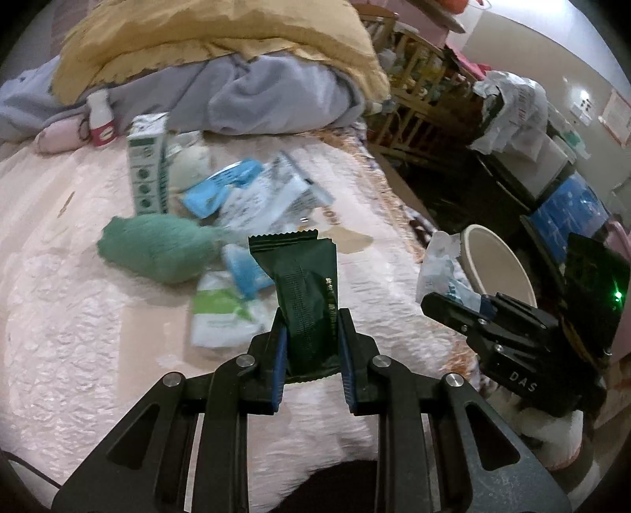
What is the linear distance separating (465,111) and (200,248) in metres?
1.437

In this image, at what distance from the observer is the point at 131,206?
9.28 inches

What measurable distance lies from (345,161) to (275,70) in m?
0.178

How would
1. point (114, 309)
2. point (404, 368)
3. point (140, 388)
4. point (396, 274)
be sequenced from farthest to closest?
point (396, 274) → point (114, 309) → point (140, 388) → point (404, 368)

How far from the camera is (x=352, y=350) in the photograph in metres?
0.086

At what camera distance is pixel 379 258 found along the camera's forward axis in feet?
0.883

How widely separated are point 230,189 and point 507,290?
62.4 cm

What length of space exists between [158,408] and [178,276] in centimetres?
15.0

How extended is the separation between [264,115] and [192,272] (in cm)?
24.1

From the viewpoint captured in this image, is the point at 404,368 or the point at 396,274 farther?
the point at 396,274

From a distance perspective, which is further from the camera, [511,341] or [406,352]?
[406,352]

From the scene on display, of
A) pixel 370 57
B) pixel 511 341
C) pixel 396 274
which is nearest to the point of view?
pixel 511 341

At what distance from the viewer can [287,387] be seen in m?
0.164

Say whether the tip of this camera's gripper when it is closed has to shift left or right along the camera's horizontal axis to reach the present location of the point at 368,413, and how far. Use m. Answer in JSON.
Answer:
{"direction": "right", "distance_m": 0.018}

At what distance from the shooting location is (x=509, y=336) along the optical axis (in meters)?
0.110

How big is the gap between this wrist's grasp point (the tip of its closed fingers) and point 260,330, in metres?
0.074

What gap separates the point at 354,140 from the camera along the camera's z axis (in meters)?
0.397

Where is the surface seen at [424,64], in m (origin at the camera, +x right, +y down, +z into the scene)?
(0.478, -0.822, 0.707)

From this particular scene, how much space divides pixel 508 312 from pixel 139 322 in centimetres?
31.7

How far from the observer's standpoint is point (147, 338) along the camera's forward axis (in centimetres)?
16.2

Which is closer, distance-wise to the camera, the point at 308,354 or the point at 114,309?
the point at 308,354

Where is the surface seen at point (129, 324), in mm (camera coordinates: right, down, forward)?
(-160, 59, 162)

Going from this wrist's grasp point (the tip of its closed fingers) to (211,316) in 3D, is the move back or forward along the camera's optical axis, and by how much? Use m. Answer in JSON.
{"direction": "forward", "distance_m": 0.046}

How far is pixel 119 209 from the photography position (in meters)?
0.227

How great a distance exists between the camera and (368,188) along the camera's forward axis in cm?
33.7

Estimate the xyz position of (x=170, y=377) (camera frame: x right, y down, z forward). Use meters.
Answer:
(-0.049, 0.041, 0.066)

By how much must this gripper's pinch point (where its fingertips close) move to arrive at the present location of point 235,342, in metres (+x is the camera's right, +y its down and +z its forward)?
(-0.060, 0.031, 0.043)
